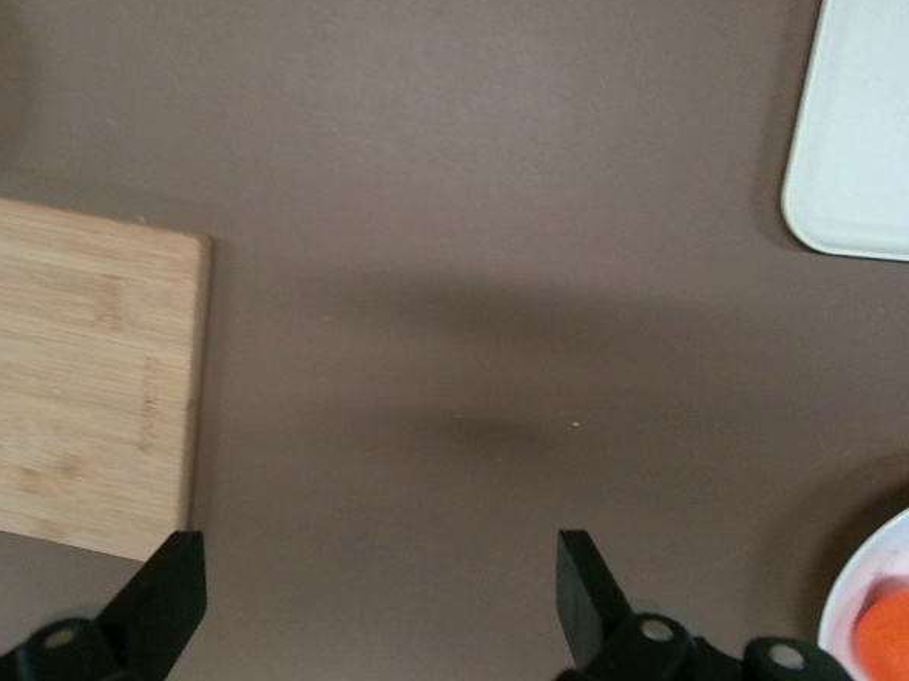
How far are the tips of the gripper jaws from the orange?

Roughly 38.6 cm

